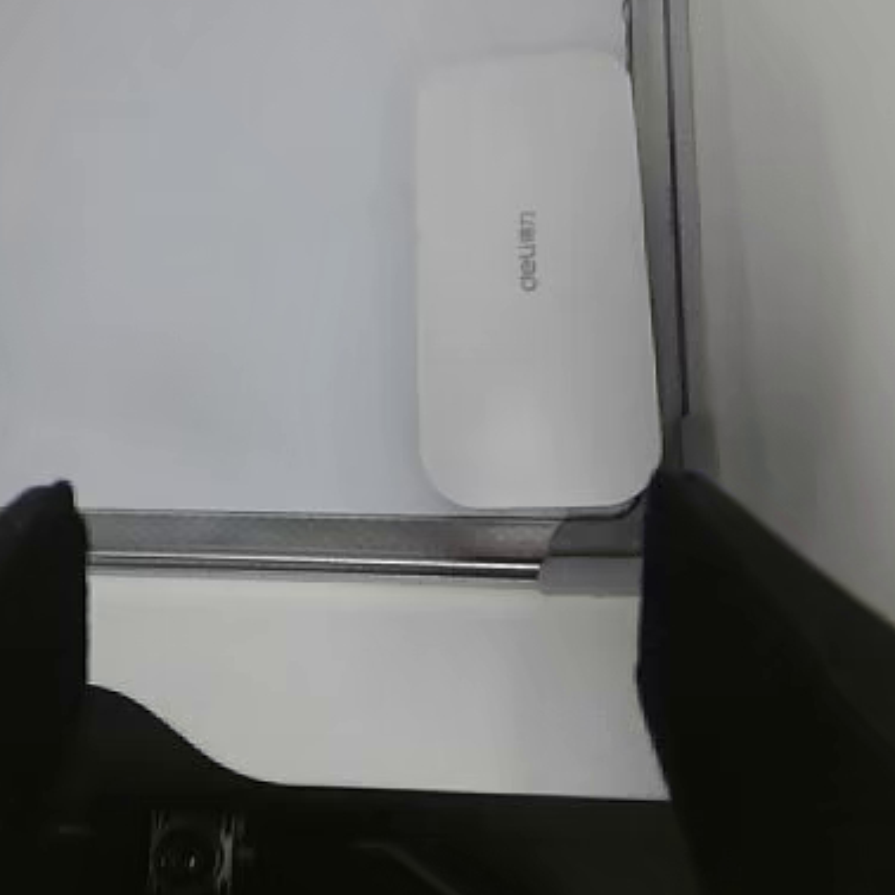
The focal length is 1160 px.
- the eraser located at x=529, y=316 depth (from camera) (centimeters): 31.7
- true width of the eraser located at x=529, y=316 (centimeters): 6.3
